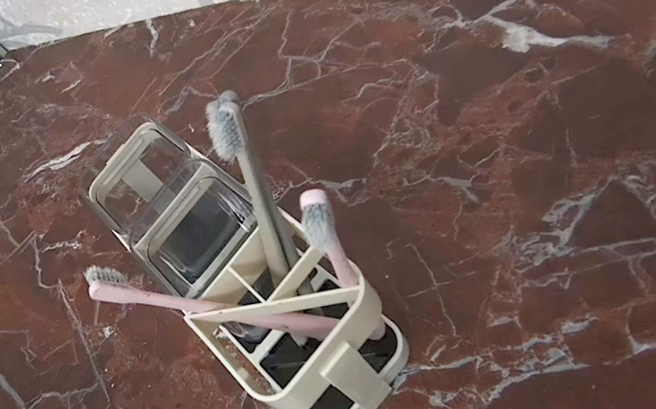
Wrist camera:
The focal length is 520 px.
Measured from the camera, the spot at pixel column 225, row 357 is 27.0 centimeters away.
In camera coordinates, the spot at pixel column 113, row 383 has a depth of 40.7 centimeters.
The spot at pixel column 598, row 172 sits 38.3 centimeters from the camera.
The spot at pixel column 399, row 321 appears at a camera distance of 37.2 centimeters.
From the viewpoint of this photo, the spot at pixel column 64, row 230 is 50.3 centimeters away.
The distance from the camera to the spot at pixel column 16, row 151 is 58.8 centimeters.
The camera is separated from the spot at pixel column 176, row 341 by 40.8 centimeters.
